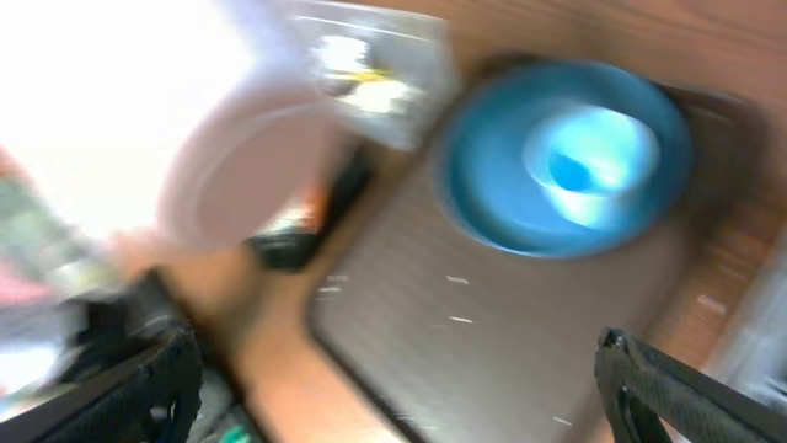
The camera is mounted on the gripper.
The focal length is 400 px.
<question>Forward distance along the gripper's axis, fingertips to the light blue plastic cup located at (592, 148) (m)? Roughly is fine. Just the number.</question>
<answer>0.25</answer>
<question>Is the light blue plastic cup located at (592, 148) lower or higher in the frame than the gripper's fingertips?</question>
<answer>higher</answer>
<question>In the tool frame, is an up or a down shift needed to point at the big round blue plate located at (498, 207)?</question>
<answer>down</answer>
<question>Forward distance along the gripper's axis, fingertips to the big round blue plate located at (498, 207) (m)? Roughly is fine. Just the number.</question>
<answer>0.30</answer>
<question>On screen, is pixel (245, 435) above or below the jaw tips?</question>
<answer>below</answer>
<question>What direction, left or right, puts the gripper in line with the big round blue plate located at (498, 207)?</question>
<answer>right</answer>
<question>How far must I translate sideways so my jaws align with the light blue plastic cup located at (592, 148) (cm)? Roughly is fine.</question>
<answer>right by 16</answer>
